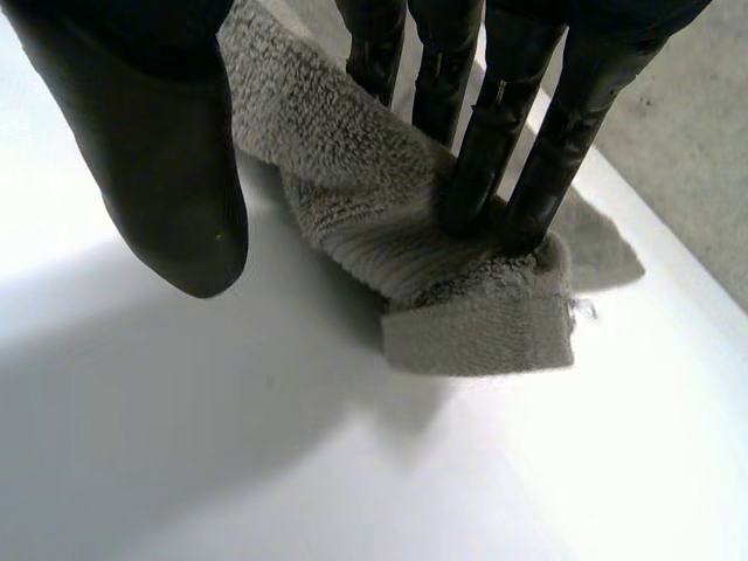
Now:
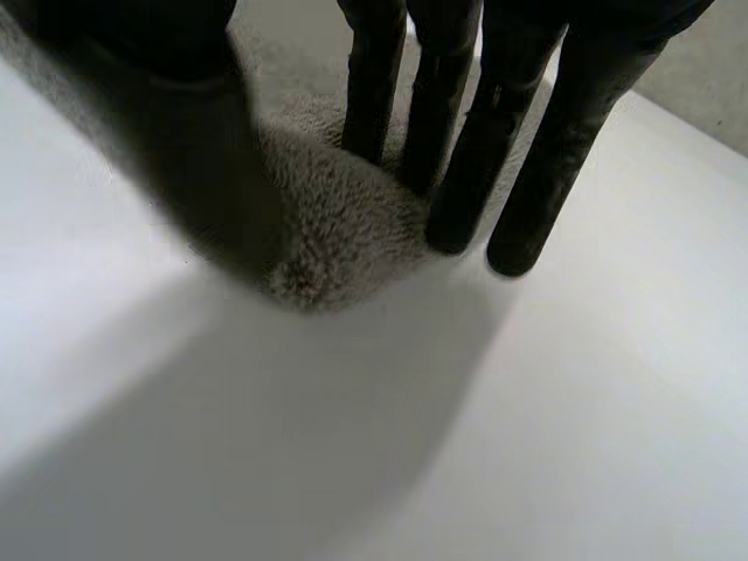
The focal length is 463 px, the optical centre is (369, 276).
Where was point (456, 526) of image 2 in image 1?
out of view
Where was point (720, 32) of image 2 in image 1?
[730, 163]
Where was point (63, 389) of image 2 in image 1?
out of view
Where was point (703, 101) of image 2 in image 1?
[698, 222]
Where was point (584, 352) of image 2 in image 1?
[478, 472]
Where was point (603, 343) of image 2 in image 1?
[503, 466]
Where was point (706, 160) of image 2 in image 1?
[684, 282]
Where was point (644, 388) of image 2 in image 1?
[529, 527]
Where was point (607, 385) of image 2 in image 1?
[489, 515]
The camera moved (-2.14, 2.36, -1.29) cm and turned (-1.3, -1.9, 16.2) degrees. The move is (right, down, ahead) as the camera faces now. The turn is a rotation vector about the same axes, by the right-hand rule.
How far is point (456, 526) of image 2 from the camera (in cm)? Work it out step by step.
Match in image 1: out of view, so can't triangulate
Estimated depth ≈ 12.7 cm
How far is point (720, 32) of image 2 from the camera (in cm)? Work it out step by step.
Match in image 1: (730, 163)
Lens distortion: small
Corrected for the turn = (730, 163) rotated by (1.3, 1.9, -16.2) degrees = (709, 47)
Parallax in y = 47 - 32 = 15 px
Pixels from centre = 47 - 276 = -229 px
Depth = (focal length · move down - pixels from centre · move ahead) / parallax = (463 · 2.36 - (-229) · (-1.29)) / 15 = (1092.68 - 295.41) / 15 = 797.27 / 15 = 53.2 cm
